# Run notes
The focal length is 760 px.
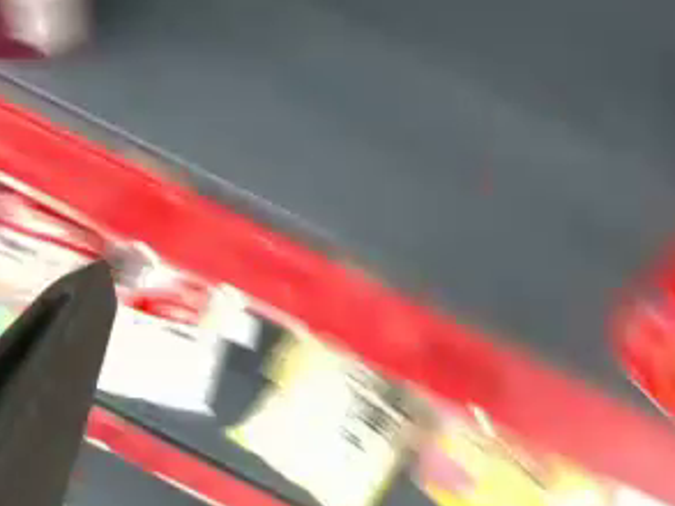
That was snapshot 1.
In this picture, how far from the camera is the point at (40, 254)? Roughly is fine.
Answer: 71 centimetres.
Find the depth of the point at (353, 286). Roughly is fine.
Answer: 33 centimetres.
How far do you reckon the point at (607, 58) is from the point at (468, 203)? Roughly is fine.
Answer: 15 centimetres.
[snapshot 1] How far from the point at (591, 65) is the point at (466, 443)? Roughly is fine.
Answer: 33 centimetres.
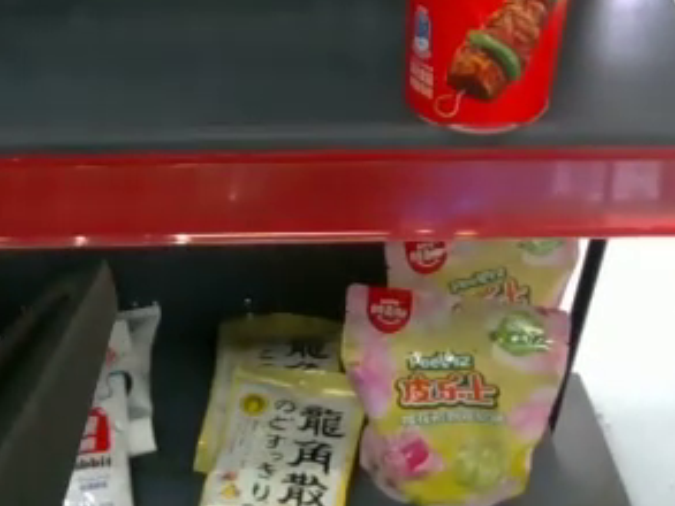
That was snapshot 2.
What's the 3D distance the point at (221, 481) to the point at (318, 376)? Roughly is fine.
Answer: 14 centimetres.
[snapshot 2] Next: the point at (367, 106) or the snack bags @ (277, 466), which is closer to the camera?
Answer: The point at (367, 106).
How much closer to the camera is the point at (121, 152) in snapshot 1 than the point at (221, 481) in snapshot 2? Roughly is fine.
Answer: 31 centimetres.
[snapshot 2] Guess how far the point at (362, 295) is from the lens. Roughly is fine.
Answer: 59 centimetres.
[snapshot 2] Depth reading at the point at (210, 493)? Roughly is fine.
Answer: 65 centimetres.
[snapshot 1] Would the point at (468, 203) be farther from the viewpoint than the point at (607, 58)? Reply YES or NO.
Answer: NO.
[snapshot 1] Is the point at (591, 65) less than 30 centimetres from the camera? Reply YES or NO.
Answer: NO.
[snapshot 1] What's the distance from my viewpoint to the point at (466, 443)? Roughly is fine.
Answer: 63 centimetres.
